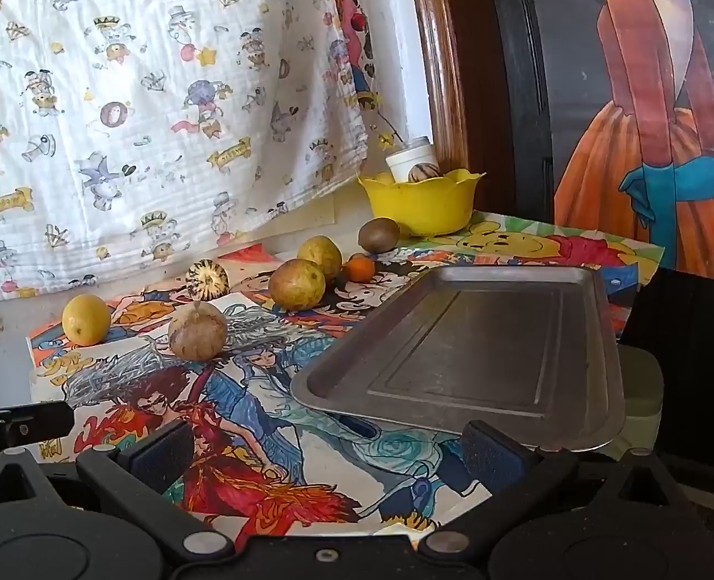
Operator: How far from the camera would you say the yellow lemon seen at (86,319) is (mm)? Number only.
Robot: 353
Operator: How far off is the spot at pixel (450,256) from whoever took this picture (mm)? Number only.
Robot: 540
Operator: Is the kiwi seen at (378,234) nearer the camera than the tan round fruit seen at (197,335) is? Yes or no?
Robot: no
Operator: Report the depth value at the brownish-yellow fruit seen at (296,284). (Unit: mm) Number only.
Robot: 389
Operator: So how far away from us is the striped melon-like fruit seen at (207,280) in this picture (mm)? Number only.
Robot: 442
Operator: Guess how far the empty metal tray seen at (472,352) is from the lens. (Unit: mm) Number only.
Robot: 299
